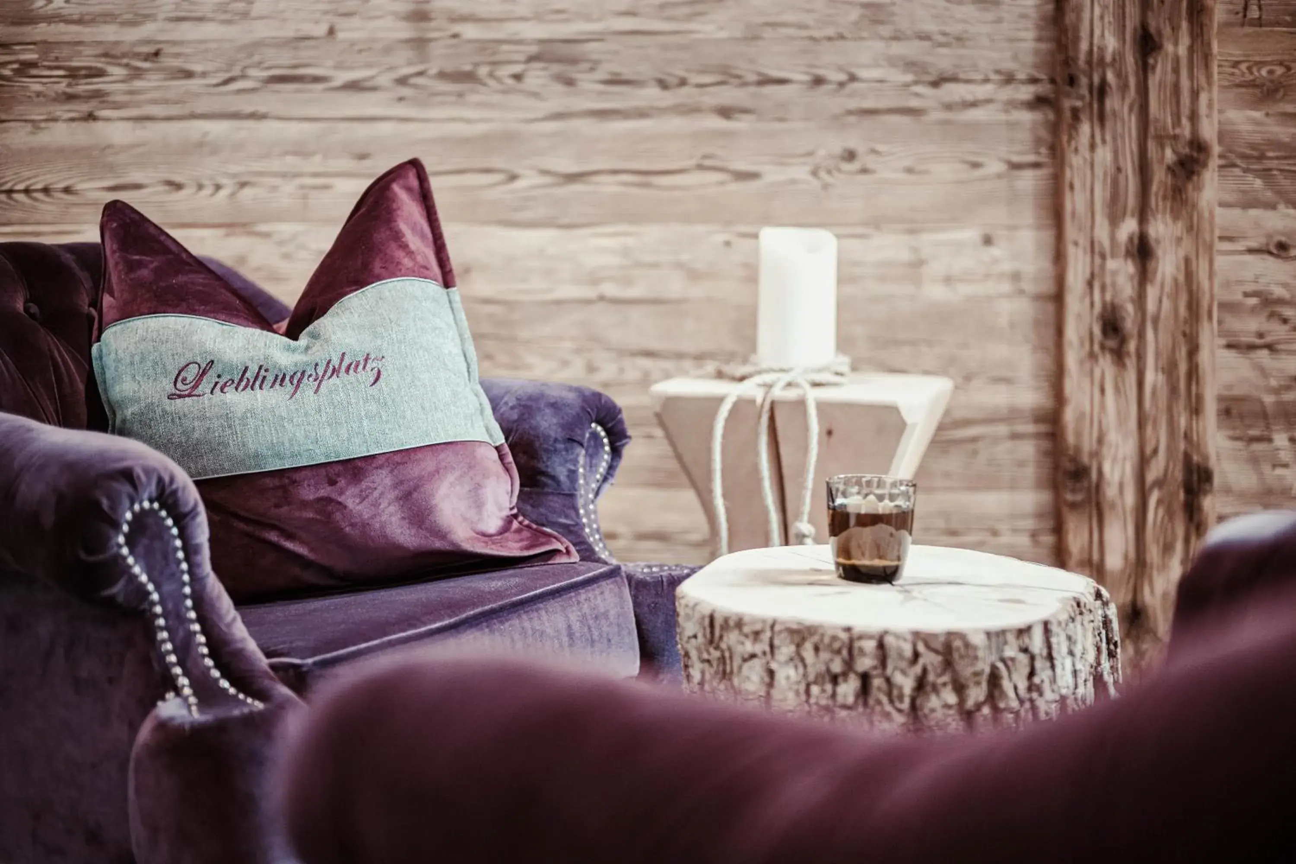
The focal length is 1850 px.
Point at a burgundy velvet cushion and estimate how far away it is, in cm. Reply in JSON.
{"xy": [353, 491], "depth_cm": 197.1}
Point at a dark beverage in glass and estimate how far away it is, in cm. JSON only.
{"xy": [870, 526], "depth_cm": 180.6}
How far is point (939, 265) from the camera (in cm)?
293.3
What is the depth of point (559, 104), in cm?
298.0
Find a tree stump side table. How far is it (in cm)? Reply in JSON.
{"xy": [898, 639], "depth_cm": 166.4}
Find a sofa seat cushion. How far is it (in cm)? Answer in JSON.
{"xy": [456, 615], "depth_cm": 186.1}
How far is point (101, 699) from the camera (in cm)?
172.6
